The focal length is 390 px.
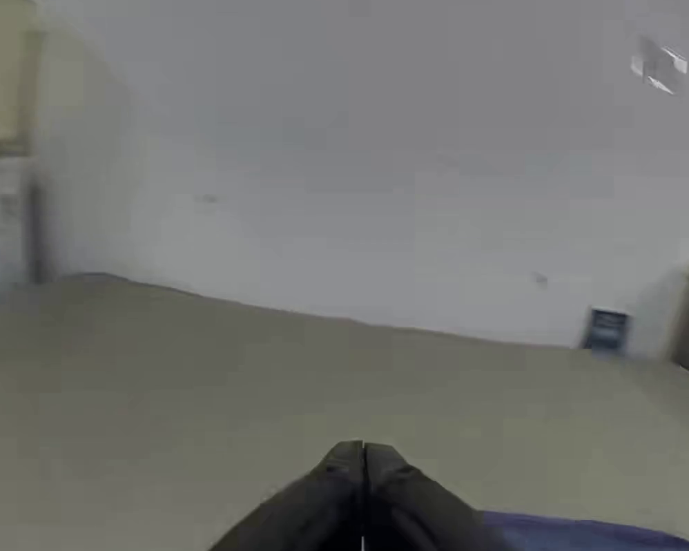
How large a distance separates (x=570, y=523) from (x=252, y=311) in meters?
0.910

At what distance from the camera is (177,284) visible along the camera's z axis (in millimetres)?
1132

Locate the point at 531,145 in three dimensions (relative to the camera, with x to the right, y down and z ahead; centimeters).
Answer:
(53.0, -37.7, 99.8)

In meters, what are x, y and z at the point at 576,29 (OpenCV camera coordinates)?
(0.683, -0.754, 0.895)

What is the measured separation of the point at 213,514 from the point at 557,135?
1.198 meters

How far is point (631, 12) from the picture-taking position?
85.6cm

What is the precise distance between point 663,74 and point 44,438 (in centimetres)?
181.4

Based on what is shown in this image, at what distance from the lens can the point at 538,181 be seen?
1.023 m

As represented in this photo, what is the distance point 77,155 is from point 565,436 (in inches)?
59.78

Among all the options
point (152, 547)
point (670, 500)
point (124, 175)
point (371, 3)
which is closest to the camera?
point (152, 547)

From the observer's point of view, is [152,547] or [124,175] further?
[124,175]

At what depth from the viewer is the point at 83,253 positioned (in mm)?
1122

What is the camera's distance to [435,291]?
111.1 centimetres

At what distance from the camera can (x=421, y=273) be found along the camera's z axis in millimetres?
1100

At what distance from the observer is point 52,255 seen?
1128mm

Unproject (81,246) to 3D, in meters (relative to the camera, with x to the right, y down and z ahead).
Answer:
(-0.869, -0.100, 1.116)

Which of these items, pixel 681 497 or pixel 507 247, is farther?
pixel 507 247

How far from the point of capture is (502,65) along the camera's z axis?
3.093ft

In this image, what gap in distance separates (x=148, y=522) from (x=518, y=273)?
3.566ft

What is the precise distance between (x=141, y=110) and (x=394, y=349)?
3.265 feet

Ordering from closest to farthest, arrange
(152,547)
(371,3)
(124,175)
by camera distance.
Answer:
(152,547) < (371,3) < (124,175)

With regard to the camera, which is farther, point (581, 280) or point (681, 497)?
point (581, 280)

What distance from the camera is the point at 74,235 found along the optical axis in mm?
1109
